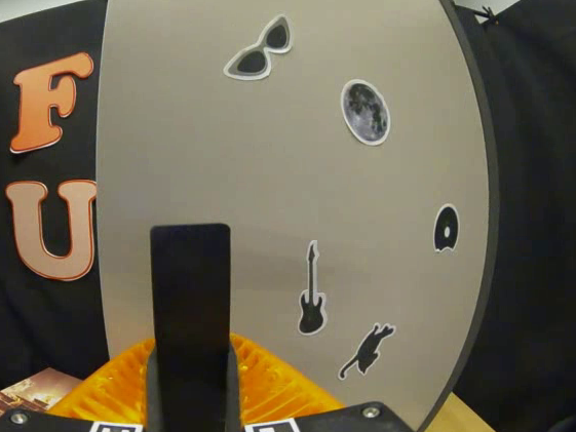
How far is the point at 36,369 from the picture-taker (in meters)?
0.71

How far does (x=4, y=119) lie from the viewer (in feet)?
2.06

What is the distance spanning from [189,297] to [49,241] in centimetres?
76.8

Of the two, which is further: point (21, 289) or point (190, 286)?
point (21, 289)

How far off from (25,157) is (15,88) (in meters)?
0.24

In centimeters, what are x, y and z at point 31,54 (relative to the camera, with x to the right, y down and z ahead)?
(-68.8, -52.9, 63.5)

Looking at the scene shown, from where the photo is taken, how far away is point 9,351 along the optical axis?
2.195ft

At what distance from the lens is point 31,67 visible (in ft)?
2.09

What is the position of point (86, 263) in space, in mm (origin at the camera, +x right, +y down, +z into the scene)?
(-468, 138, 689)

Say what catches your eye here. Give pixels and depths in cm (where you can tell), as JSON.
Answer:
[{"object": "cabinet door", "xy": [228, 152]}, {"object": "booklet", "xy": [27, 392], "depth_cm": 44.0}]

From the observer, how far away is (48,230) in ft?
2.21

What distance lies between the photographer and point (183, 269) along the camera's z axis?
0.13 meters

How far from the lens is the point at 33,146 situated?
2.130ft

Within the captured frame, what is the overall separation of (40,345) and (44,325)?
0.291 feet

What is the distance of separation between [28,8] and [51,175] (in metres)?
0.79

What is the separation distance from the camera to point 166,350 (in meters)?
0.12
